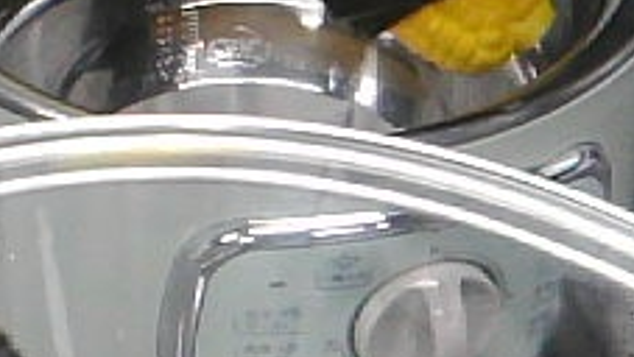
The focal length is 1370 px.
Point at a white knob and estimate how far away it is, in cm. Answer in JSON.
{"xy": [425, 322], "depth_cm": 33.1}
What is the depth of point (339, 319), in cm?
32.8
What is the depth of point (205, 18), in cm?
49.8
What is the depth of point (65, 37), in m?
0.476
